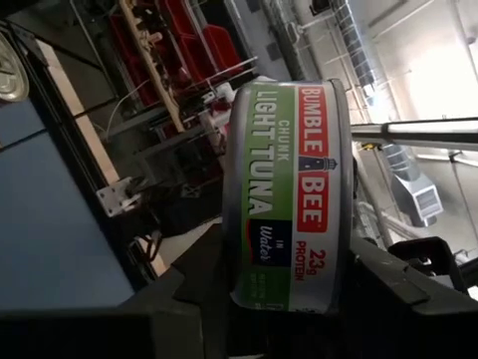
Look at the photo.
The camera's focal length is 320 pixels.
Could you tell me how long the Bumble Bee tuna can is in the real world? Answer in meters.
0.07
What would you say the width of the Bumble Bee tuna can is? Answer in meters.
0.03
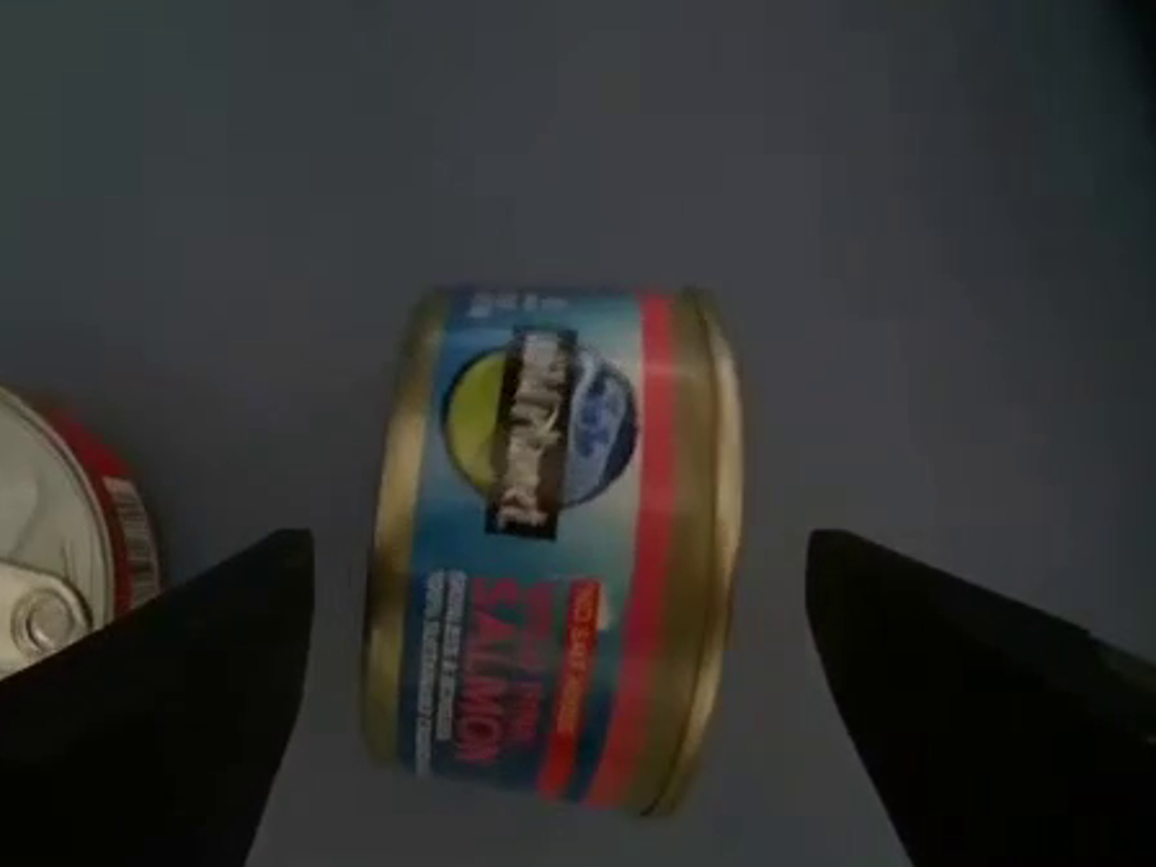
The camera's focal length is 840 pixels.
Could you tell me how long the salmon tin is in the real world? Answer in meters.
0.07
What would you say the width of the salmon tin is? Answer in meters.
0.04
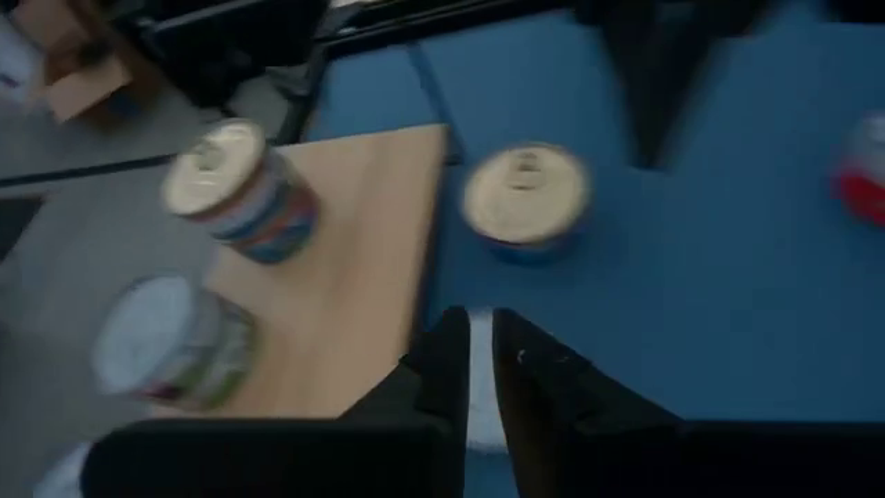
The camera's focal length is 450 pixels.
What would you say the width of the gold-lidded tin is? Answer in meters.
0.09
